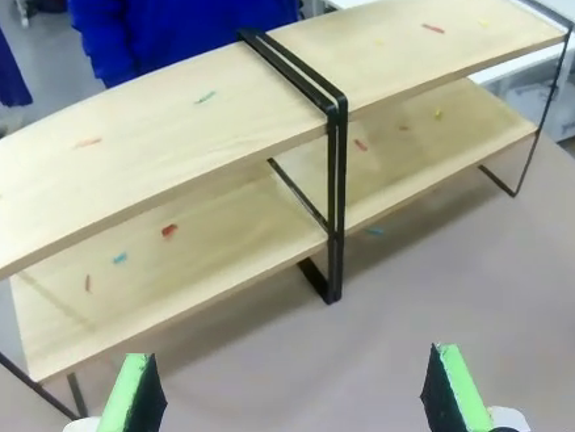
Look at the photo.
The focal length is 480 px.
point-to-point distance the matte beige tabletop near (454, 293)–the spot at (204, 393): 0.40 m.
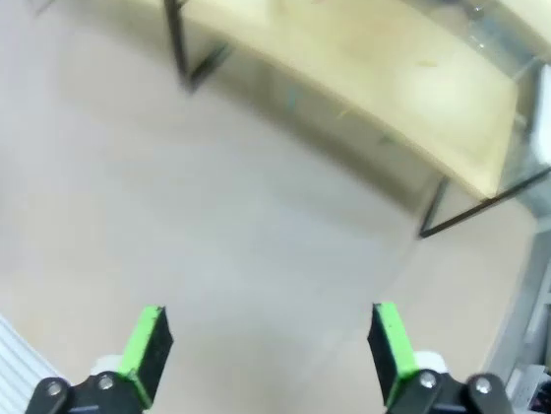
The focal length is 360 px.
point-to-point distance the shelves near (393, 62)–the spot at (108, 216): 0.41 m.
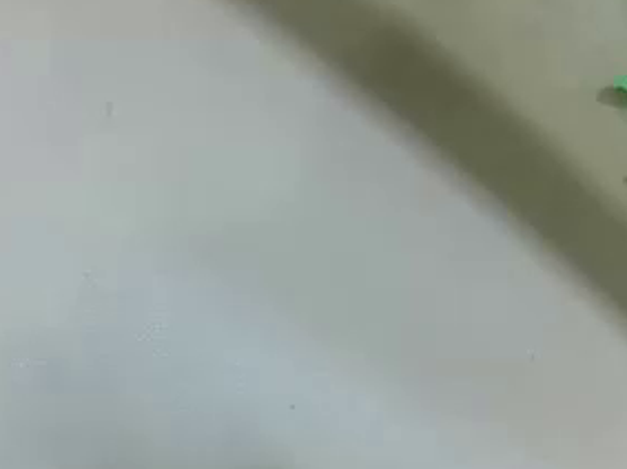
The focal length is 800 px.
point-to-point distance the spot at (165, 224)–the spot at (331, 423): 0.08 m.
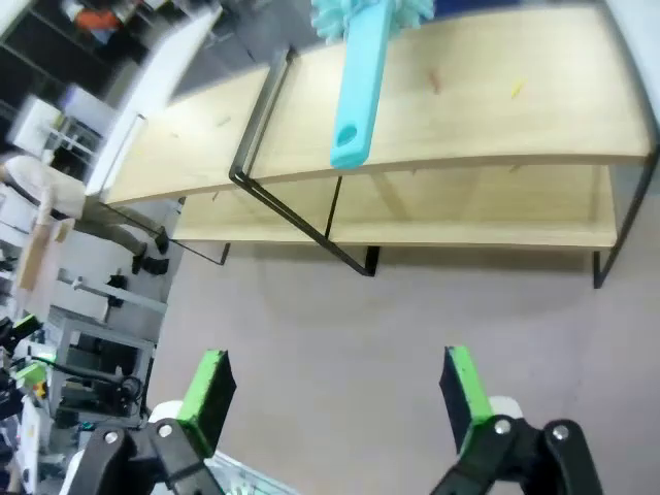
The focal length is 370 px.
point-to-point distance the spot at (409, 72)–the spot at (94, 423): 2.44 m.
